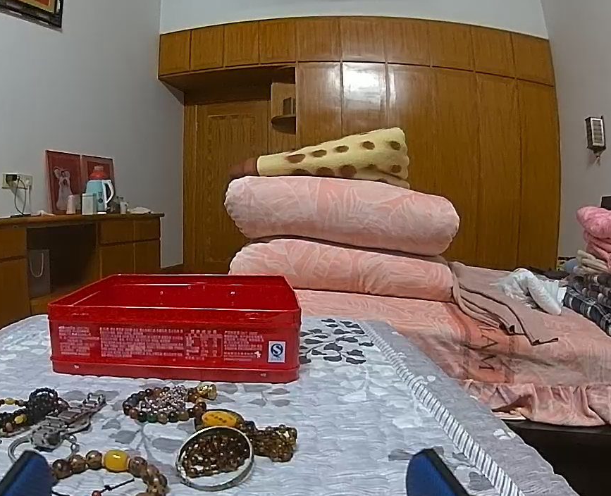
- the surface at [41, 167] depth value: 2.38 meters
- the surface at [511, 416] depth value: 0.85 meters
- the red tin near [177, 339] depth value: 0.37 meters
